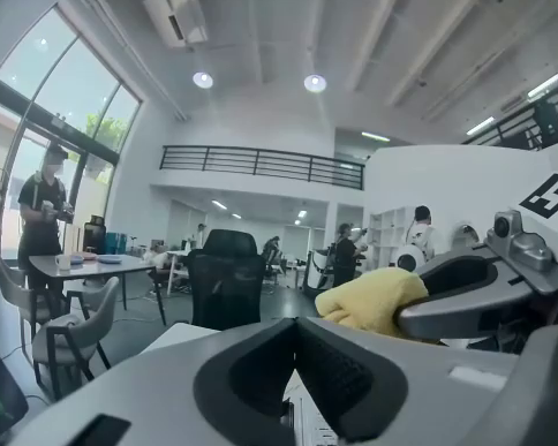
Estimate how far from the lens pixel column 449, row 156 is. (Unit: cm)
approximately 166.1 cm
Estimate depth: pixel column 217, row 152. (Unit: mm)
approximately 4662 mm
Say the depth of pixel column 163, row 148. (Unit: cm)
approximately 471.2 cm
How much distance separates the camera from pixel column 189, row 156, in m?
approximately 4.709 m
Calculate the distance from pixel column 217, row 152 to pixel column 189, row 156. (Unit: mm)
approximately 867 mm
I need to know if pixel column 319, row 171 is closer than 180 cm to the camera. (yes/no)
no
